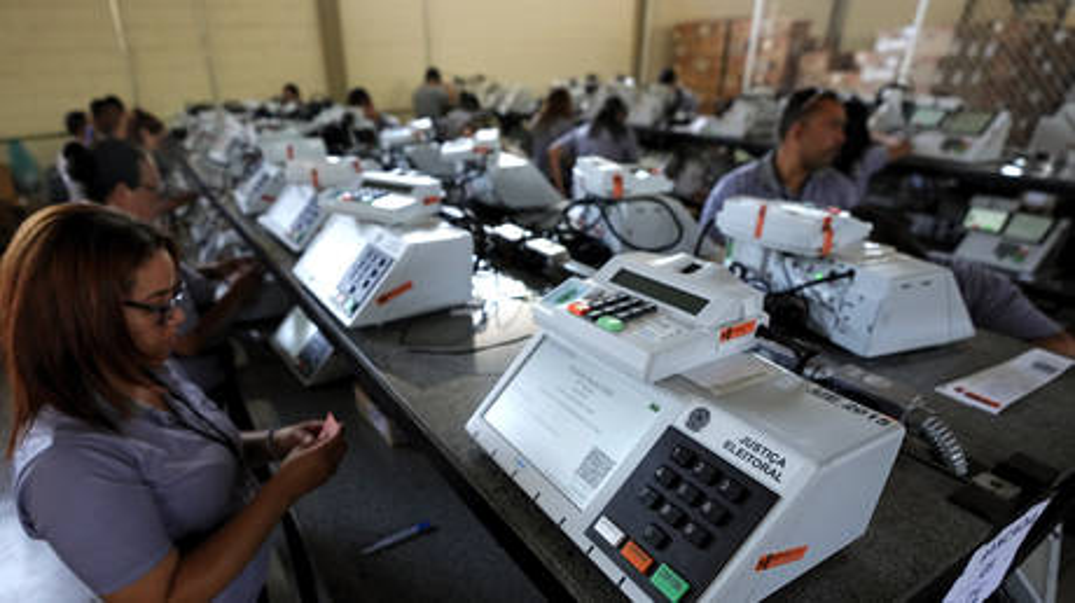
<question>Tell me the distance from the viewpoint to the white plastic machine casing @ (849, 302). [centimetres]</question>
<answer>approximately 93.0 cm</answer>
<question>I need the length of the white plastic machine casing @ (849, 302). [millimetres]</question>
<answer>approximately 380 mm</answer>
